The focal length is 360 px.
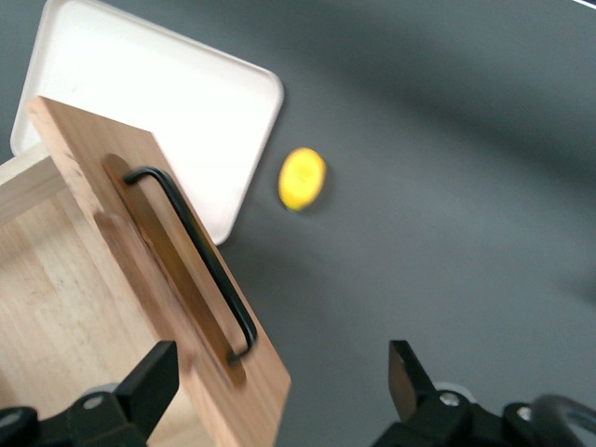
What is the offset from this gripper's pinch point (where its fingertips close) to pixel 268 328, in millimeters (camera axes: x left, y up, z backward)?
(43, -110, -406)

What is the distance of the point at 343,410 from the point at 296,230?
0.296 metres

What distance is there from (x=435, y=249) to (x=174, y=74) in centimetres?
45.9

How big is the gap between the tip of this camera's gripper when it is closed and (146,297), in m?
0.072

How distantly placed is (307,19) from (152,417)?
1.707ft

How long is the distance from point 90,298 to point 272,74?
369 mm

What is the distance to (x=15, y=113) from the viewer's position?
1.831 ft

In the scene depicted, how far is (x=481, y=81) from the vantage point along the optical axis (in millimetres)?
484

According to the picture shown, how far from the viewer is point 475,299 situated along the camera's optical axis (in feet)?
1.712

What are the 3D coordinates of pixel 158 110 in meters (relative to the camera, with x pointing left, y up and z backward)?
(0.214, 0.170, -0.533)

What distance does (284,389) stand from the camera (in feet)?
0.855

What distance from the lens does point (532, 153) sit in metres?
0.489

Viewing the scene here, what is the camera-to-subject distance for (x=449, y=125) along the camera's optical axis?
0.496m

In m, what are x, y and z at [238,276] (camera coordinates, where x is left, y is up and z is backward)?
(0.098, -0.081, -0.556)

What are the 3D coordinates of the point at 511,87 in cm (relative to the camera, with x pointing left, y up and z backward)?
(-28.3, 18.5, -48.1)

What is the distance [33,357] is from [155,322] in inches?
9.95

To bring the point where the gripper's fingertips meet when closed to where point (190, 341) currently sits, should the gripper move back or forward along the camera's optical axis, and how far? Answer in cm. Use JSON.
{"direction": "forward", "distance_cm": 2.9}

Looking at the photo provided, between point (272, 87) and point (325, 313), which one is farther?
point (325, 313)

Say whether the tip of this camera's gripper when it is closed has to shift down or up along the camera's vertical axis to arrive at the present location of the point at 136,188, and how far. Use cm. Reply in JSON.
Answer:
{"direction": "up", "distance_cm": 7.4}

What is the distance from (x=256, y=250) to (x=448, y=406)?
0.469 metres

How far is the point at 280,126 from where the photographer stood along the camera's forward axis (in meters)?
0.520

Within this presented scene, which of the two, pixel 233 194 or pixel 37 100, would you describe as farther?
pixel 233 194

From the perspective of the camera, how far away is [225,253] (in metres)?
0.554

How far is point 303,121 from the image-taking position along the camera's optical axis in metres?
0.516
